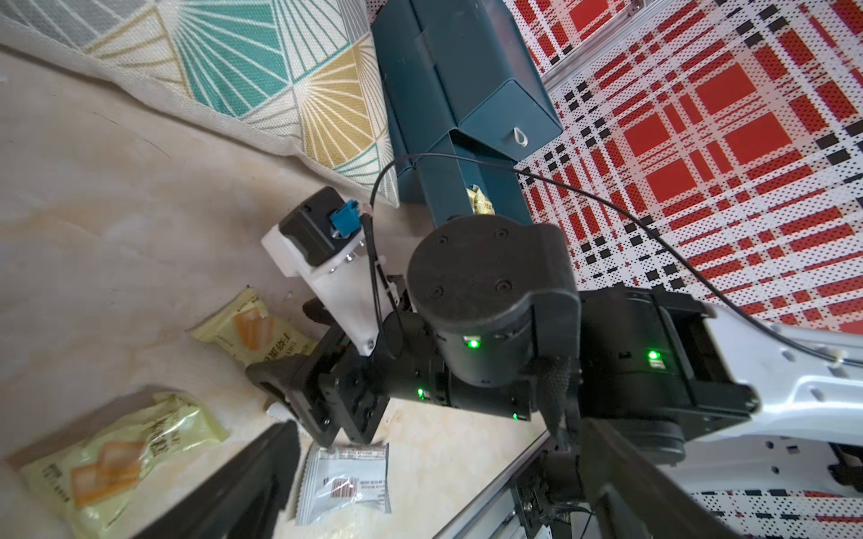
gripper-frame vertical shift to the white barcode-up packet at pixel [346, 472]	Down 0.168 m
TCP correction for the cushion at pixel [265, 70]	Left 0.125 m / up 0.108 m
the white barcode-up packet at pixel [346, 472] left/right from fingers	Left 0.074 m
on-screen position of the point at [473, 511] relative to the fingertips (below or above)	Below
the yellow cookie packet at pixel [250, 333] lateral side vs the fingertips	Left
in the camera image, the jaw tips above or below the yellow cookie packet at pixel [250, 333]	Below
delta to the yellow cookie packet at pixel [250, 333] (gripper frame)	Left 0.153 m / down 0.072 m / forward 0.138 m
